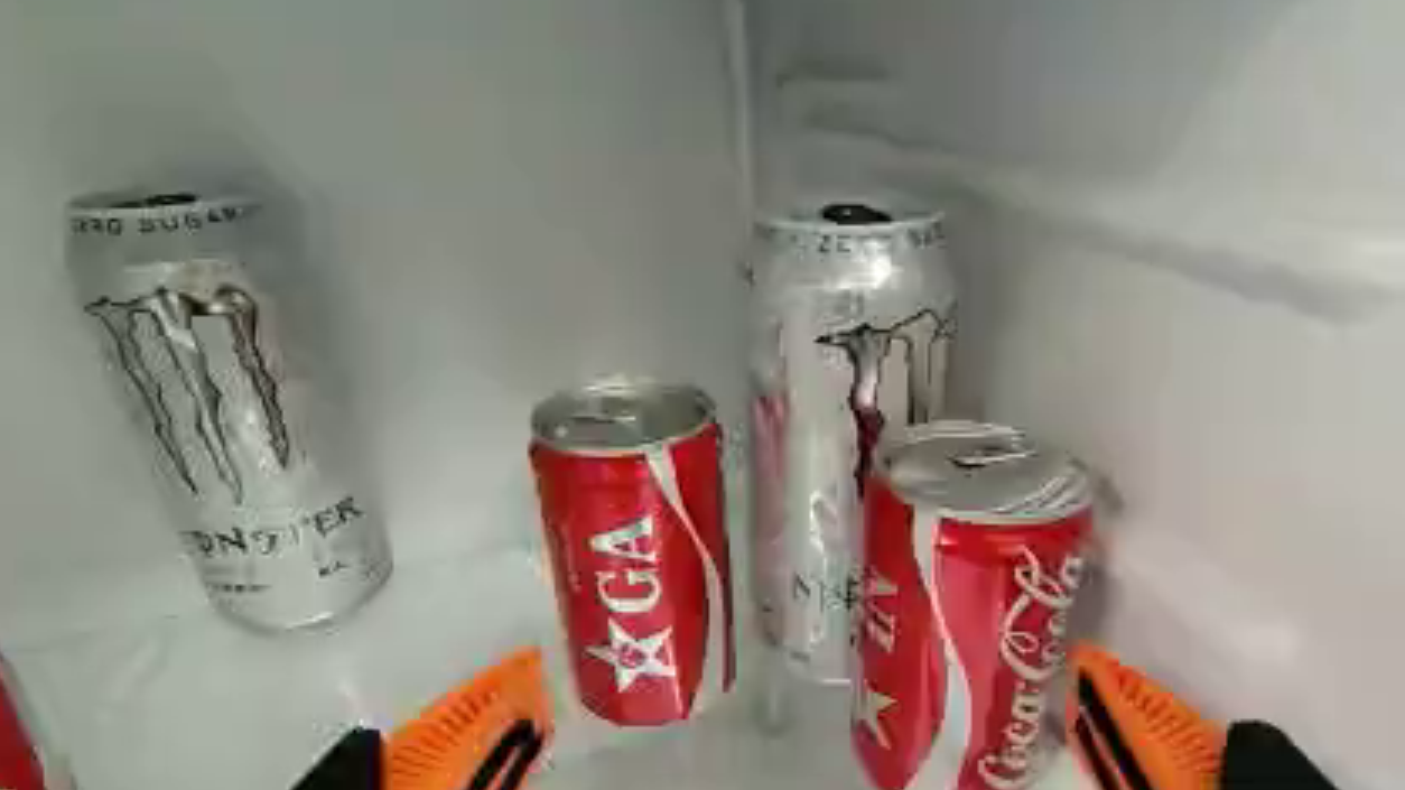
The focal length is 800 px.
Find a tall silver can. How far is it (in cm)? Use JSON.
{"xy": [189, 277], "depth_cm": 24.1}
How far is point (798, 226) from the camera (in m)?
0.212
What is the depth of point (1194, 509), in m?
0.193
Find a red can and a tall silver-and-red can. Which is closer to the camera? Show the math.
Red can: pixel (623, 452), depth ≈ 21.9 cm
Tall silver-and-red can: pixel (976, 509), depth ≈ 18.9 cm
Compare the depths: 18.9 < 21.9
Answer: tall silver-and-red can
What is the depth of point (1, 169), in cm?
26.1
